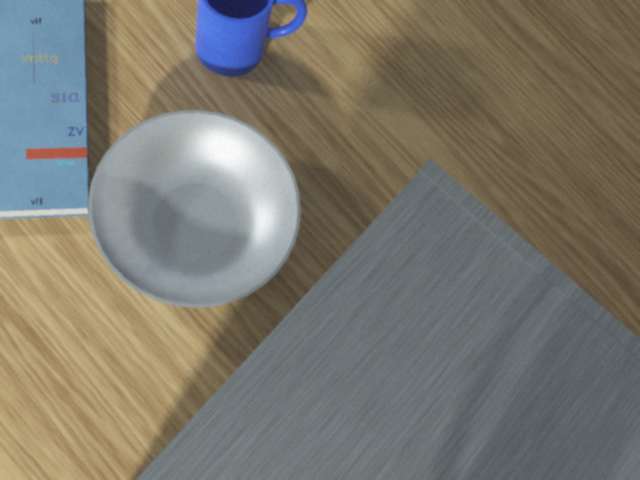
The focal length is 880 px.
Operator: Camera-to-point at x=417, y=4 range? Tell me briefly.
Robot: It's about 0.934 metres away.
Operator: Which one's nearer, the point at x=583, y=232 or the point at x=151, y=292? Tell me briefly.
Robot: I'd say the point at x=151, y=292.
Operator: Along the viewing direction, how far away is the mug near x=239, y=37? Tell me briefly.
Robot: I'd estimate 0.802 metres.
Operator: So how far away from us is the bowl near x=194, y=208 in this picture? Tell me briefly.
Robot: That's 0.818 metres.
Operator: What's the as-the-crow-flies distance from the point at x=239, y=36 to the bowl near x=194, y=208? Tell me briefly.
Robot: My estimate is 0.163 metres.
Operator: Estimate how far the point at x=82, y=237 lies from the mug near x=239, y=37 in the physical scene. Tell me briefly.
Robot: Somewhere around 0.231 metres.
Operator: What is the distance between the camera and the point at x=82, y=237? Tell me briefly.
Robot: 0.796 metres.
